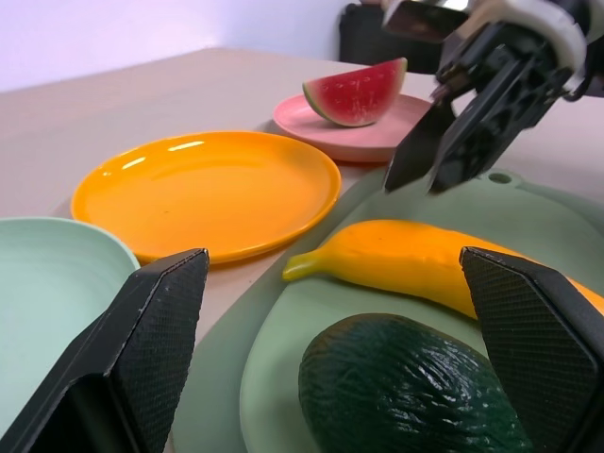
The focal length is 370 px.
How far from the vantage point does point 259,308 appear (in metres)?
0.194

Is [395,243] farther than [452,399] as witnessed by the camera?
Yes

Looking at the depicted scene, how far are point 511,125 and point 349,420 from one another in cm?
15.1

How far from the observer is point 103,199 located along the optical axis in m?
0.276

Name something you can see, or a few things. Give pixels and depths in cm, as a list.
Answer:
- red watermelon wedge [358,92]: 38.6 cm

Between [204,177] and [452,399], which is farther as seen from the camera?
[204,177]

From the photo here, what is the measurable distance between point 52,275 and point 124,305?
0.182 meters

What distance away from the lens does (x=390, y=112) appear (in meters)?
0.448

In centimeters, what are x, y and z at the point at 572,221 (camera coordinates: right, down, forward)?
(19.3, -0.6, 26.3)

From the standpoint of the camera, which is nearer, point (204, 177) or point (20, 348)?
point (20, 348)

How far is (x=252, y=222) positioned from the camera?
0.262 meters

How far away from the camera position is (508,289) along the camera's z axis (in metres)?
0.080

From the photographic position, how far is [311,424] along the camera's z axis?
11.5 centimetres

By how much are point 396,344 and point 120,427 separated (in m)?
0.078

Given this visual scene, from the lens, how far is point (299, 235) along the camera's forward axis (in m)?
0.240

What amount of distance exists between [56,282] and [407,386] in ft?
0.647

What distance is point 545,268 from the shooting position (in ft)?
0.253

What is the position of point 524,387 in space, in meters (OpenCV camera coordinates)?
(0.045, 0.032, 0.075)
